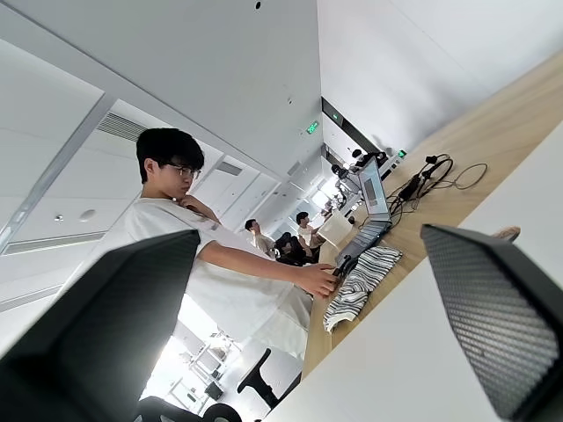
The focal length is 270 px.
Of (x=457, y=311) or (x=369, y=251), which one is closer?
(x=457, y=311)

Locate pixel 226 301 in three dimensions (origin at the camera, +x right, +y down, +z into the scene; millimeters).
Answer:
(-222, 257, 896)

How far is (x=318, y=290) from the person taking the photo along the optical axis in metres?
0.82

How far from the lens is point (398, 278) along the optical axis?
1.906 feet

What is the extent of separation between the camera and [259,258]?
0.86 meters

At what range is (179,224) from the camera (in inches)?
35.00

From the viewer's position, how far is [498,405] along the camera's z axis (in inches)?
2.44

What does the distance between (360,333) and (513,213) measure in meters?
0.30

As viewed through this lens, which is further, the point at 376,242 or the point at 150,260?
the point at 376,242

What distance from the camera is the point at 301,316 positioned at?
895 mm

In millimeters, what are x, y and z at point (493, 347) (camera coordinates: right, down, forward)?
(48, 29, 63)

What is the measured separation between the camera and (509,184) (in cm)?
45.2

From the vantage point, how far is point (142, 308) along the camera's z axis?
66 mm

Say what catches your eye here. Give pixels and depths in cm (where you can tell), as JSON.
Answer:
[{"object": "laptop", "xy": [369, 207]}, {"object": "shirt", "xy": [362, 280], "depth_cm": 67.3}]

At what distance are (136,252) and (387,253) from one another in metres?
0.69

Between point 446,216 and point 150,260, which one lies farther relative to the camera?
point 446,216

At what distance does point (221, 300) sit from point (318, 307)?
33.0 cm

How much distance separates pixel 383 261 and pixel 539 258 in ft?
1.29
